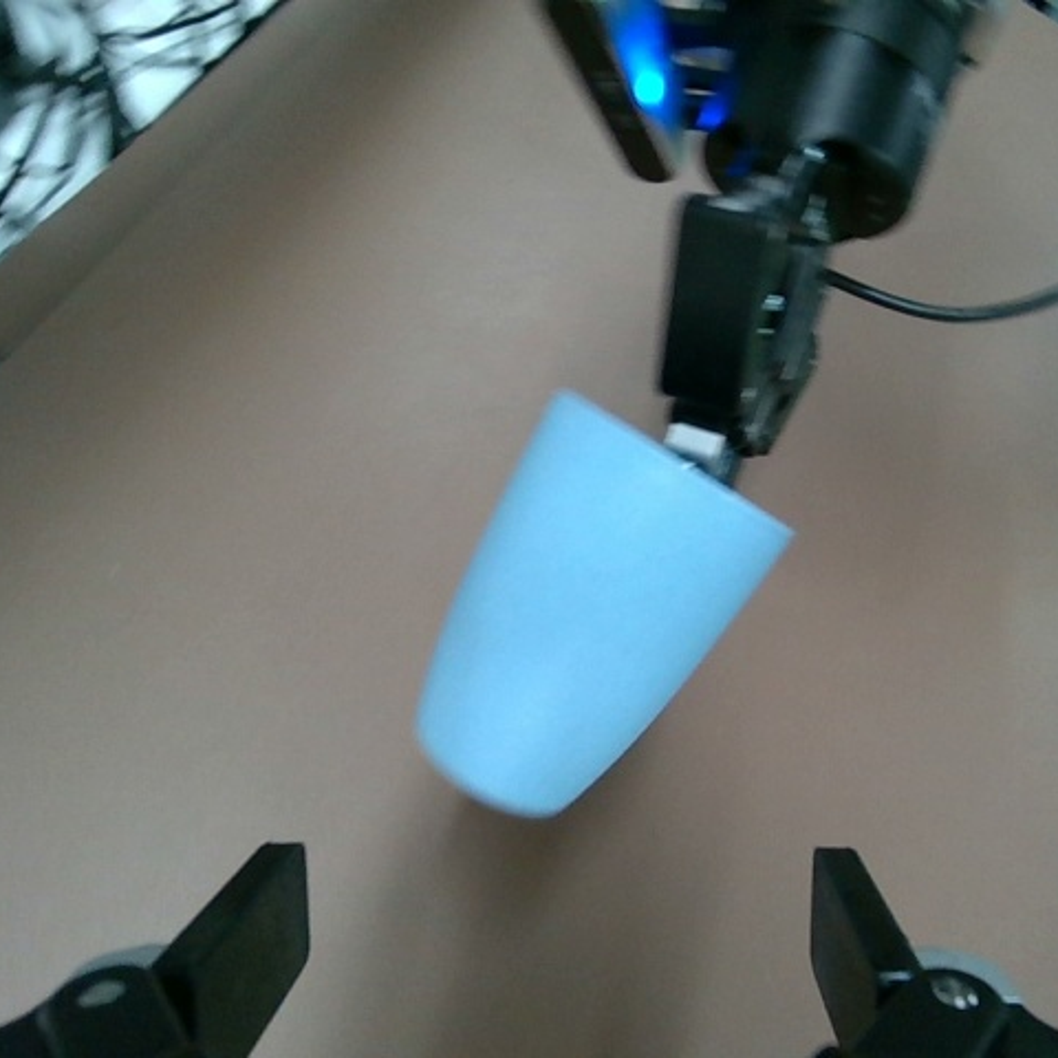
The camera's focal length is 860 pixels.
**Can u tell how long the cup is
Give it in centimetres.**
12.7 cm

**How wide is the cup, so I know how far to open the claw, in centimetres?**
7.9 cm

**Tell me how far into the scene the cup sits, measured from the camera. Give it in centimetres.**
25.5 cm

